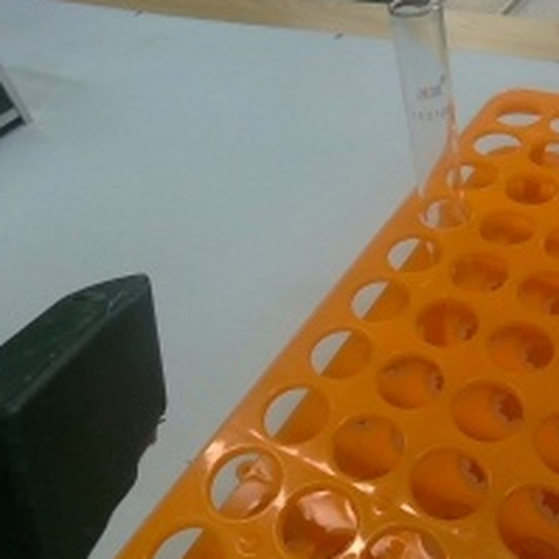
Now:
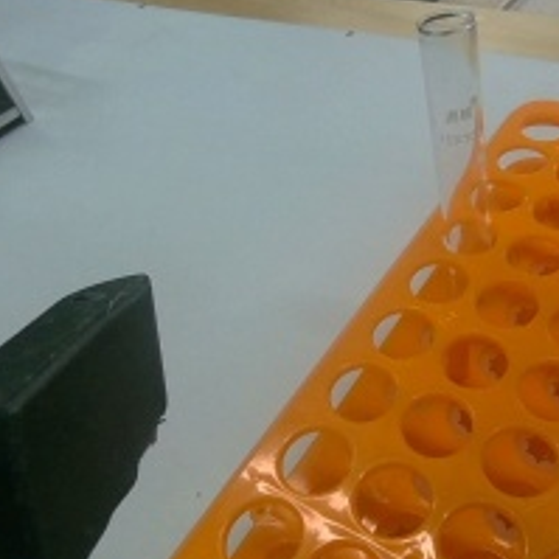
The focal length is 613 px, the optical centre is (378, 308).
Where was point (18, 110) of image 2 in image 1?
[17, 111]
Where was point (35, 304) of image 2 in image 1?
[32, 291]
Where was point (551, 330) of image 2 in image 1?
[520, 294]
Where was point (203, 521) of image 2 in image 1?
[189, 470]
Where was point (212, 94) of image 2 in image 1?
[204, 94]
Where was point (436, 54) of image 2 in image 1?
[408, 36]
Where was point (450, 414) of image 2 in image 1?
[423, 371]
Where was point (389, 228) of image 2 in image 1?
[373, 215]
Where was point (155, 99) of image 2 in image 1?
[150, 100]
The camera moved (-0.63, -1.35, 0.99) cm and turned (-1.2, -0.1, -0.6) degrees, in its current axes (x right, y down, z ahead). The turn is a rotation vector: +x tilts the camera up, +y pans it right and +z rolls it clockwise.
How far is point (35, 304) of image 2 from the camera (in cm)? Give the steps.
Same point in image 1: (32, 291)
Lens distortion: small
Corrected for the turn = (32, 291) rotated by (1.2, 0.1, 0.6) degrees = (33, 275)
Parallax in y = 275 − 304 = -29 px
Pixels from centre = 275 − 308 = -33 px
Depth = (focal length × move down − pixels from centre × move ahead) ÷ parallax = (613 × (-1.35) − (-33) × 0.99) ÷ (-29) = (-827.55 − (-32.67)) ÷ (-29) = -794.88 ÷ (-29) = 27.4 cm
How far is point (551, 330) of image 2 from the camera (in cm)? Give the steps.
Same point in image 1: (520, 294)
Lens distortion: small
Corrected for the turn = (520, 294) rotated by (1.2, 0.1, 0.6) degrees = (521, 283)
Parallax in y = 283 − 330 = -47 px
Pixels from centre = 283 − 308 = -25 px
Depth = (focal length × move down − pixels from centre × move ahead) ÷ parallax = (613 × (-1.35) − (-25) × 0.99) ÷ (-47) = (-827.55 − (-24.75)) ÷ (-47) = -802.8 ÷ (-47) = 17.1 cm
